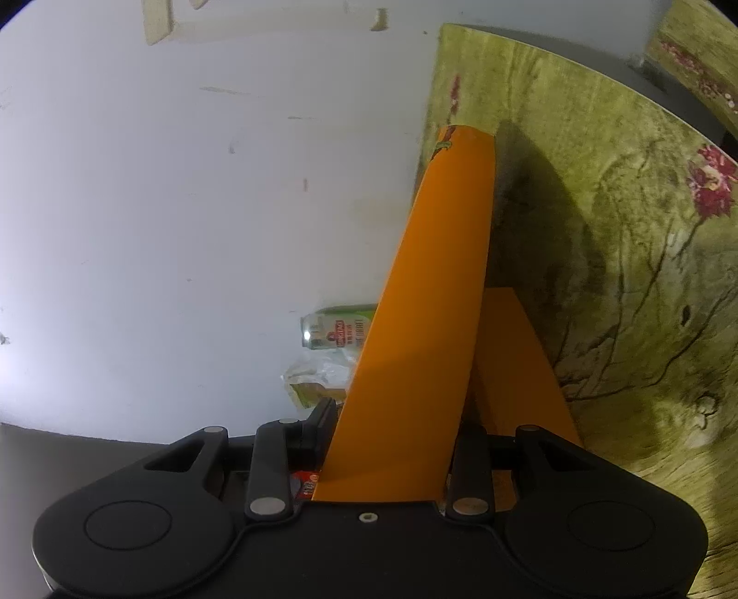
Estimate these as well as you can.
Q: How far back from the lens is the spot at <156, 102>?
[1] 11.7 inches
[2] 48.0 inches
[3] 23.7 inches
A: [1]
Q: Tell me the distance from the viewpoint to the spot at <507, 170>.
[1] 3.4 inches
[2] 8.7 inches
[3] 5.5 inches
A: [2]
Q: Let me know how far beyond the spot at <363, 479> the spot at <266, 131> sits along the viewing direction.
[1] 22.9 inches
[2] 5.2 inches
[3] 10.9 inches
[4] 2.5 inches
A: [3]
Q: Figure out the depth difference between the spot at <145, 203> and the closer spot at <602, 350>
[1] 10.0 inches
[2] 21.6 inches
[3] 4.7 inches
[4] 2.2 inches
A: [1]
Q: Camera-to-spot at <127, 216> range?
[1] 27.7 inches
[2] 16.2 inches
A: [2]
